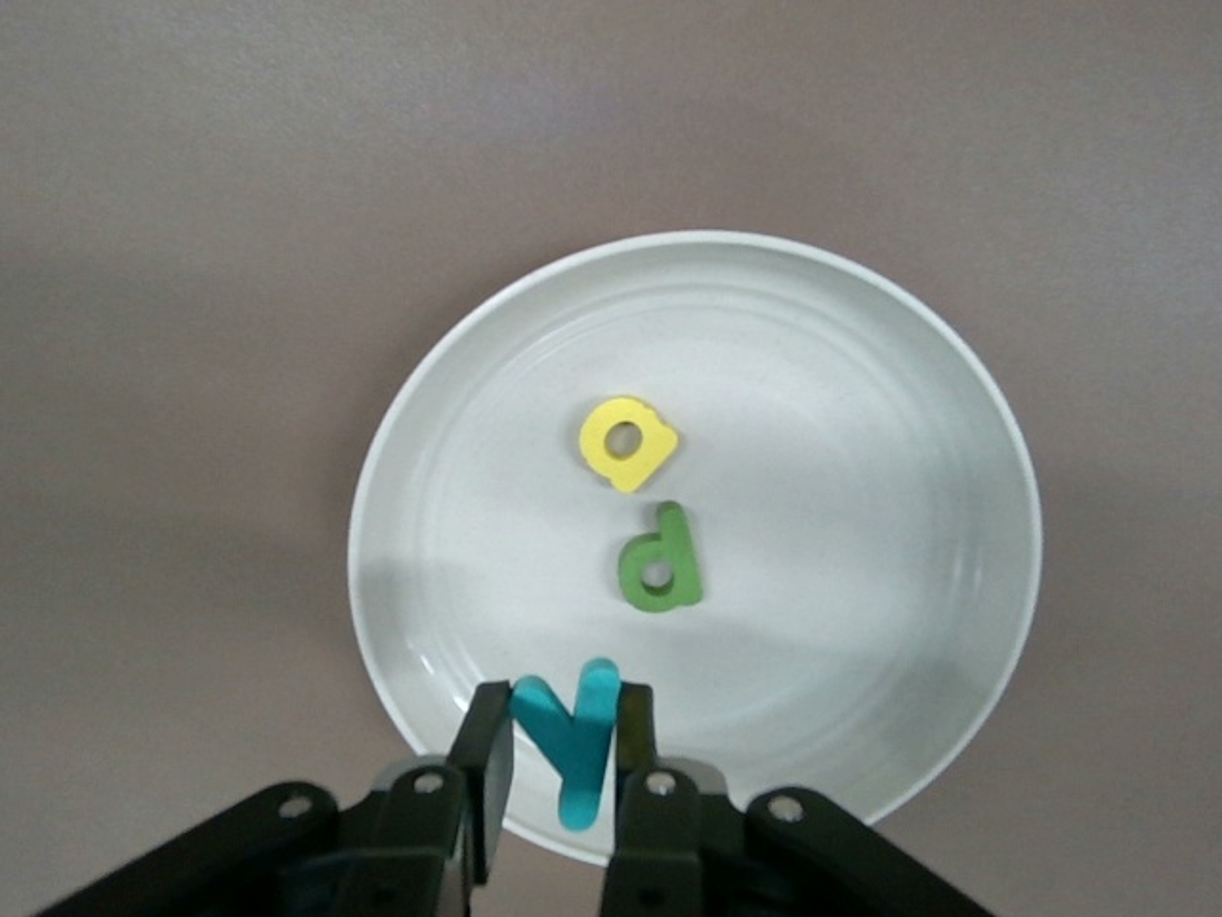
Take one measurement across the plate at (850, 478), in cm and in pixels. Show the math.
Real span ≈ 19.2 cm
Opposite edges: (370, 456), (1038, 568)
Apparent span = √((1038 − 370)² + (568 − 456)²) = 677 px
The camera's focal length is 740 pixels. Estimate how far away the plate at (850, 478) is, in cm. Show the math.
Distance from the camera = focal length × real span ÷ apparent span = 740 × 19.2 ÷ 677 = 21.0 cm
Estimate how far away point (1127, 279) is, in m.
0.22
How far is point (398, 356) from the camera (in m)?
0.22
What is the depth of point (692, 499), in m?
0.23
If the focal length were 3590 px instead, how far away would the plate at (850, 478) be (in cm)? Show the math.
Distance from the camera = focal length × real span ÷ apparent span = 3590 × 19.2 ÷ 677 = 101.8 cm
